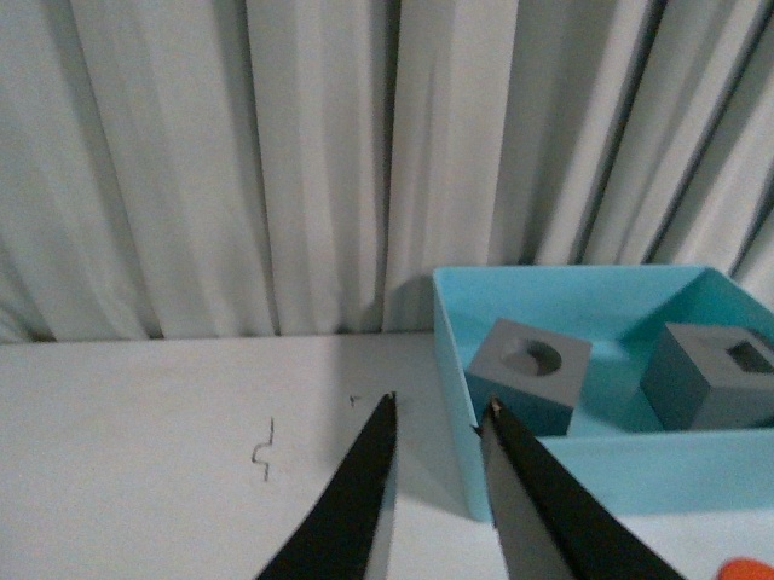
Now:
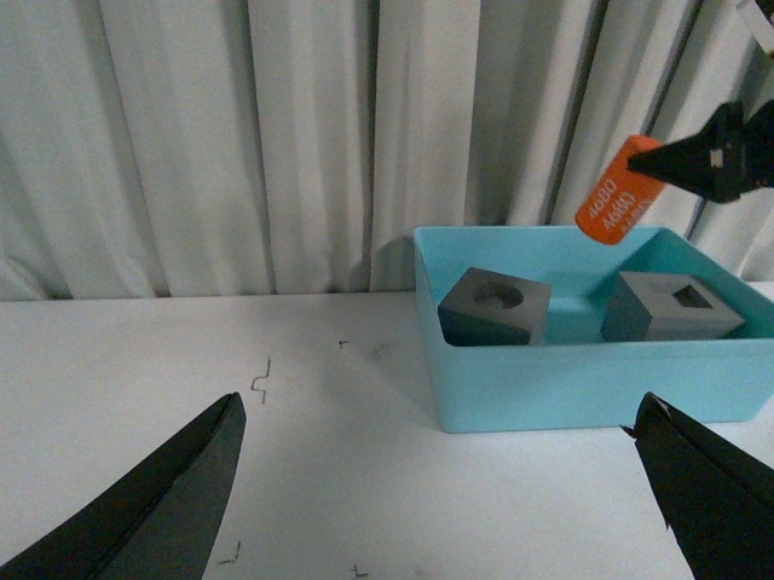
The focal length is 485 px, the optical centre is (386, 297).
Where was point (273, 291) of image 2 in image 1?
[277, 332]
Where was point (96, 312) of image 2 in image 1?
[80, 357]
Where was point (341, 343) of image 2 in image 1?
[352, 400]
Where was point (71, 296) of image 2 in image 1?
[54, 338]
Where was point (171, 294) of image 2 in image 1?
[163, 335]
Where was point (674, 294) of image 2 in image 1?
[729, 352]
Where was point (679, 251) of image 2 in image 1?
[727, 296]
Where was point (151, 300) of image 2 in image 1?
[142, 343]
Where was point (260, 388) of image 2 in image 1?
[262, 460]
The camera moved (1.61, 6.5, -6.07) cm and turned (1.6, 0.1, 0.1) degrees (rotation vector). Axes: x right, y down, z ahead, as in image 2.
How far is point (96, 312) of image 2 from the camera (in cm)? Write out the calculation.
In image 1: (80, 357)
Lens distortion: small
Corrected for the turn = (80, 357) rotated by (-1.6, -0.1, -0.1) degrees = (78, 371)
Shift in y = 371 − 312 = 59 px
Pixels from centre = 371 − 297 = 74 px
Depth = (focal length × move down − pixels from centre × move ahead) / shift = (485 × 6.5 − 74 × (-6.07)) / 59 = (3152.5 − (-449.18)) / 59 = 3601.68 / 59 = 61.0 cm
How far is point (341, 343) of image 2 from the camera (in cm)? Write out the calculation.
In image 1: (352, 400)
Lens distortion: small
Corrected for the turn = (352, 400) rotated by (-1.6, -0.1, -0.1) degrees = (351, 414)
Shift in y = 414 − 343 = 71 px
Pixels from centre = 414 − 297 = 117 px
Depth = (focal length × move down − pixels from centre × move ahead) / shift = (485 × 6.5 − 117 × (-6.07)) / 71 = (3152.5 − (-710.19)) / 71 = 3862.69 / 71 = 54.4 cm
